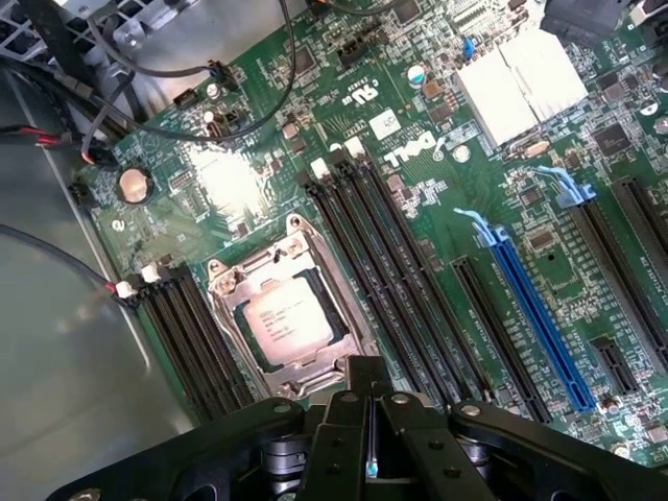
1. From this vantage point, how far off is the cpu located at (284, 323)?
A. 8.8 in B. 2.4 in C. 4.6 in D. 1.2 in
A
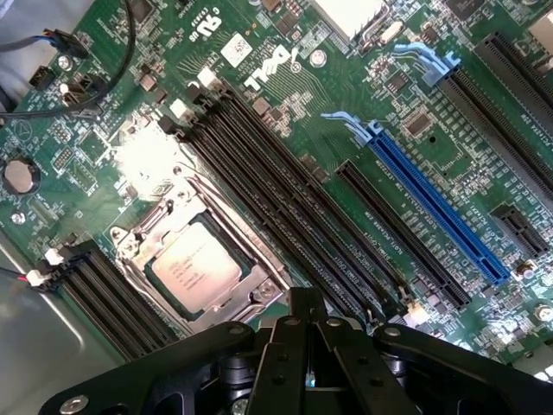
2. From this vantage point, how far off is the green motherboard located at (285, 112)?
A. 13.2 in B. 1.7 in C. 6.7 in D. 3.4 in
C
